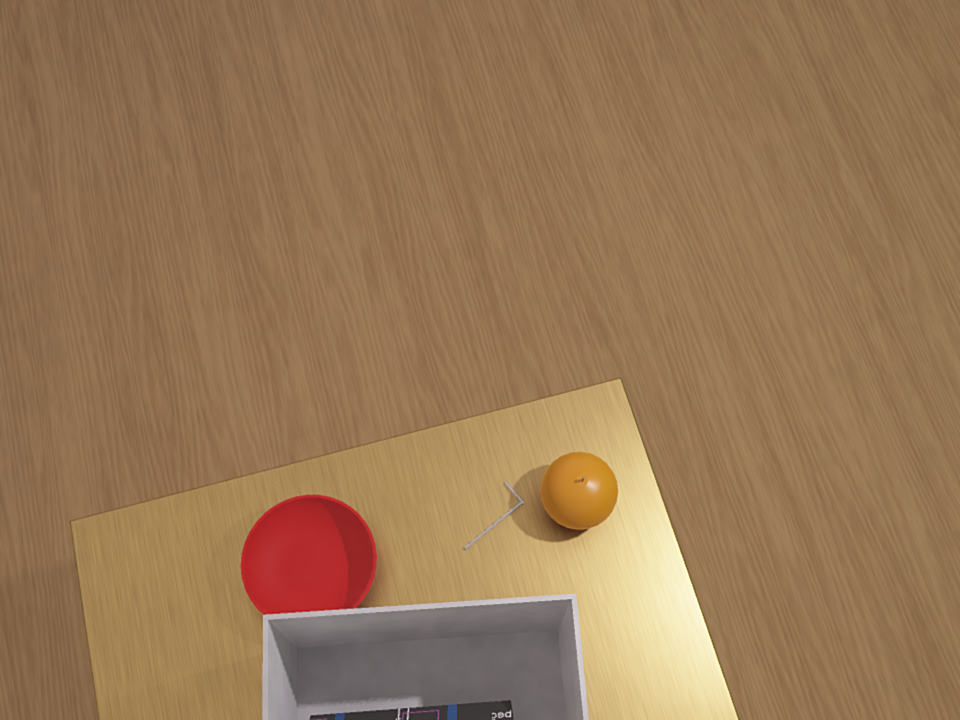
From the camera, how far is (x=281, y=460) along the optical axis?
83.88 inches

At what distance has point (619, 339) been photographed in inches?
87.64

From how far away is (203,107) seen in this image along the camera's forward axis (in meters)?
2.422

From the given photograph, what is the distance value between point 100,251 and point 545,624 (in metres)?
1.547

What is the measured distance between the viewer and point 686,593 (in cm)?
112.2

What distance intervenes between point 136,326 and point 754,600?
4.184 feet

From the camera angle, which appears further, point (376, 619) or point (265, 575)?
point (265, 575)

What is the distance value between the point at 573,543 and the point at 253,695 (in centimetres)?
34.1

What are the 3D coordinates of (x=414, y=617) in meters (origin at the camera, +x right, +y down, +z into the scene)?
(-0.056, 0.221, 0.982)

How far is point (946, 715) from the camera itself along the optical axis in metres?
1.966

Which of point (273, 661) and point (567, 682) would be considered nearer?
point (273, 661)

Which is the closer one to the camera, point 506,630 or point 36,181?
point 506,630

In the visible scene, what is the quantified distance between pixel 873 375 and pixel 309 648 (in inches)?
57.41

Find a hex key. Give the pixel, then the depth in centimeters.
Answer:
(500, 519), 114.5 centimeters

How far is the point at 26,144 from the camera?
2385 millimetres

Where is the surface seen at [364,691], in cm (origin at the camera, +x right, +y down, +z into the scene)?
(-10.9, 31.4, 108.3)

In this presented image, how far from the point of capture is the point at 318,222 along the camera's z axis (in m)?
2.320

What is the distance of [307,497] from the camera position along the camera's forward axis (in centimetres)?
112.1
